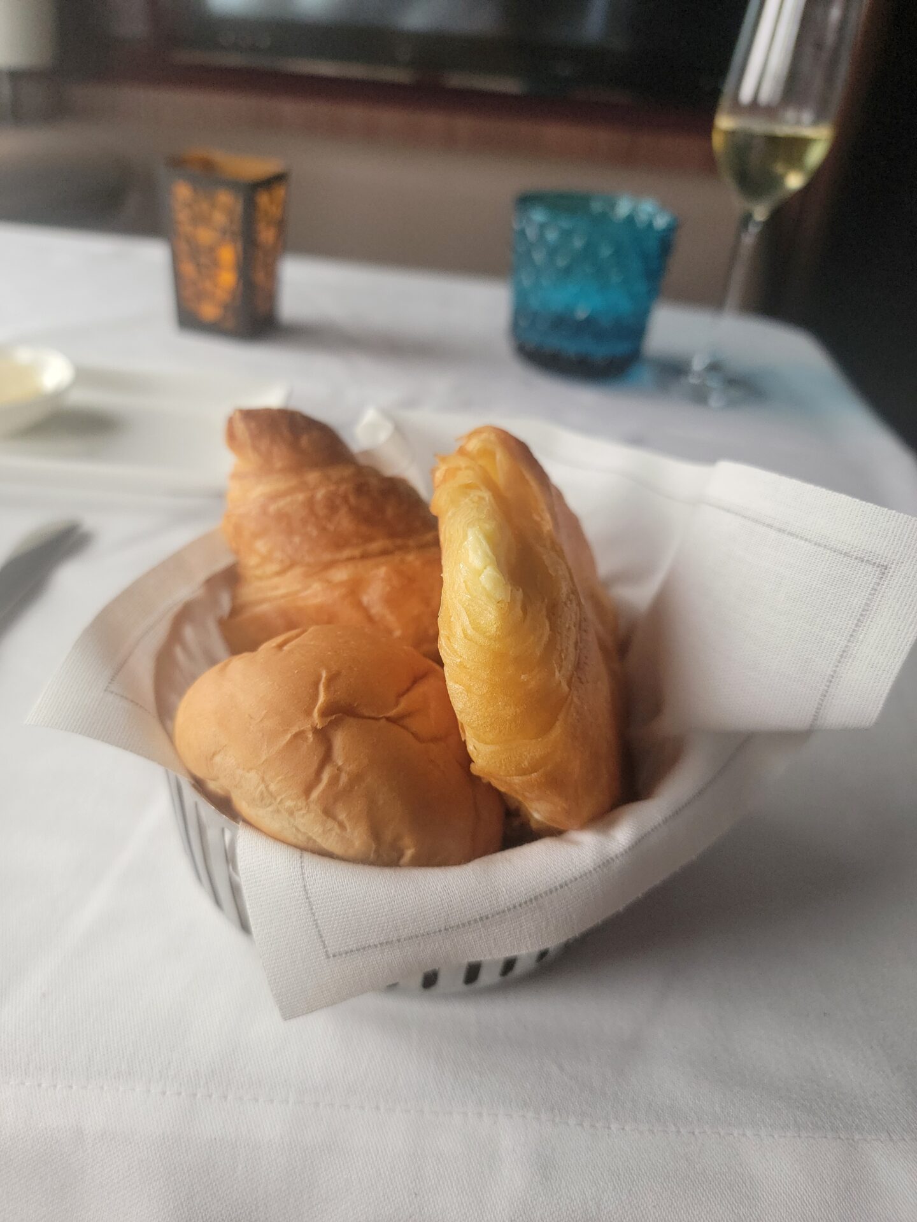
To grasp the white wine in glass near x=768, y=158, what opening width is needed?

0.054 metres

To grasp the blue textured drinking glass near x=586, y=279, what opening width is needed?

0.078 metres

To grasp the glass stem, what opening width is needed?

0.009 metres

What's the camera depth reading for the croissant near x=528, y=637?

0.290 metres

